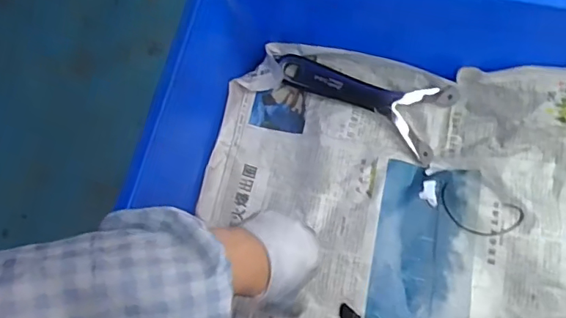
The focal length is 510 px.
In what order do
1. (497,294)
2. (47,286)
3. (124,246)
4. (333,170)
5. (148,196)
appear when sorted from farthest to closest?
(333,170), (497,294), (148,196), (124,246), (47,286)

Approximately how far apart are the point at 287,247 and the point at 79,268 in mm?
161

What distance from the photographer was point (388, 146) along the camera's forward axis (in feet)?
1.855

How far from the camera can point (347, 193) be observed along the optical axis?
54.8 centimetres

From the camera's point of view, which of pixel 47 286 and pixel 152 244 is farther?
pixel 152 244

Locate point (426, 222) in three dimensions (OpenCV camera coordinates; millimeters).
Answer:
(147, 65, 521)

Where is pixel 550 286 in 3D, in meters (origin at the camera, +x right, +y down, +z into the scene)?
(0.254, 0.121, 0.479)

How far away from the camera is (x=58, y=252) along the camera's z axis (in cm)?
36.1

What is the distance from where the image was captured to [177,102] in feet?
1.519

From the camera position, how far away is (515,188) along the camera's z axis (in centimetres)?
51.4

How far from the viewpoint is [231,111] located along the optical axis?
59.1cm

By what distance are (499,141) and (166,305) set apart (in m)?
0.383

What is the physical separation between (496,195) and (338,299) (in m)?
0.194

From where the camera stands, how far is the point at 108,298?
0.343 metres

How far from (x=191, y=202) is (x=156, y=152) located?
9.2cm

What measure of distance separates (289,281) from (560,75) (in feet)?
1.053

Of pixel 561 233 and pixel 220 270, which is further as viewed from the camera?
pixel 561 233

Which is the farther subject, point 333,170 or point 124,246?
point 333,170

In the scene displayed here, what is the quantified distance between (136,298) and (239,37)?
318mm

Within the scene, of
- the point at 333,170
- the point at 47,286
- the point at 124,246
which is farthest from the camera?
the point at 333,170

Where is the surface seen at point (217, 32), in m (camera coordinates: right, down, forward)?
(-0.065, -0.124, 0.514)

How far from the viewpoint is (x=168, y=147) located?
0.460 m

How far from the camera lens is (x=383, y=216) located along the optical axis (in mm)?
525
